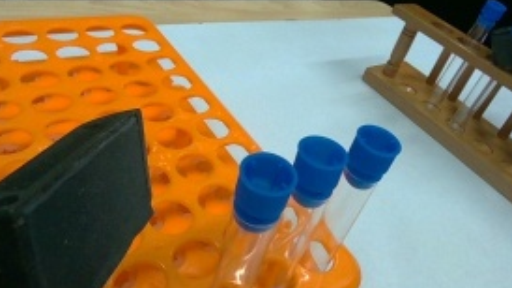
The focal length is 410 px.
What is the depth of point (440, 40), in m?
0.35
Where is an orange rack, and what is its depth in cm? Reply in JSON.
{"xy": [34, 75], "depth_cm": 22.1}
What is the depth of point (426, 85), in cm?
42.4
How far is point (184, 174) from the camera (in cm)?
19.6
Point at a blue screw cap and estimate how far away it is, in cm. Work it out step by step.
Pixel: (320, 161)
Endpoints: (305, 206), (327, 139)
Size in the image = √((327 − 305)² + (206 − 139)²) = 71 px
Real size ≈ 2.3 cm
Distance = focal length × real size ÷ size in the image = 410 × 2.3 ÷ 71 = 13.3 cm
